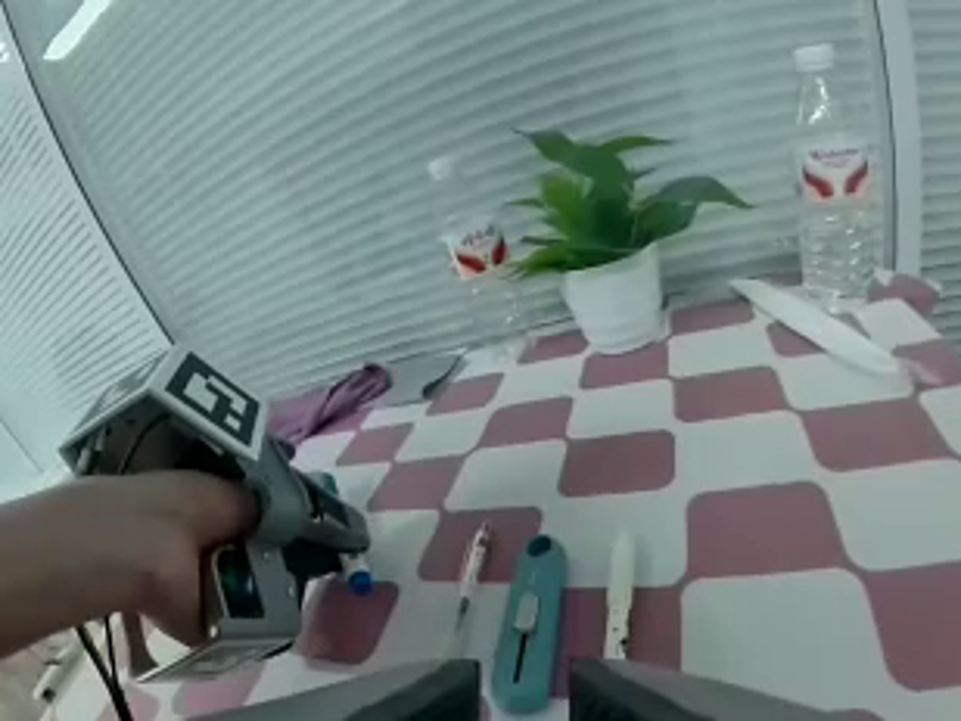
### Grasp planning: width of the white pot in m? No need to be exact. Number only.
0.08

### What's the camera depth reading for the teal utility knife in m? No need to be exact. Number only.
0.23

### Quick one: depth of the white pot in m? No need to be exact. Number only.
0.42

